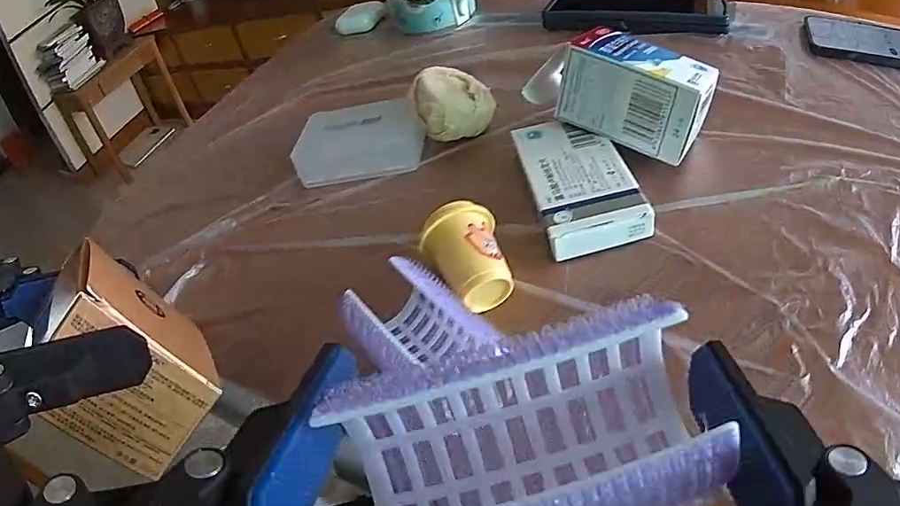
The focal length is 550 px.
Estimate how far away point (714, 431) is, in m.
0.082
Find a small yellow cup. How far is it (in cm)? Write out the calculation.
Position in the image: (469, 254)
Edge pixels: (435, 209), (509, 297)
Span in the image = √((509 − 435)² + (297 − 209)²) = 115 px
True span ≈ 5.1 cm
Distance from the camera = focal length × true span ÷ span in the image = 550 × 5.1 ÷ 115 = 24.4 cm
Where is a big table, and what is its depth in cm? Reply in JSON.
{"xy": [862, 259], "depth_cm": 22.7}
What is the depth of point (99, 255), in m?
0.137
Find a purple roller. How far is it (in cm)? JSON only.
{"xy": [525, 437], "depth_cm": 9.5}
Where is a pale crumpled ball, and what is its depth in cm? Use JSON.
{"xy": [453, 102], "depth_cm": 31.6}
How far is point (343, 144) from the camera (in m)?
0.321
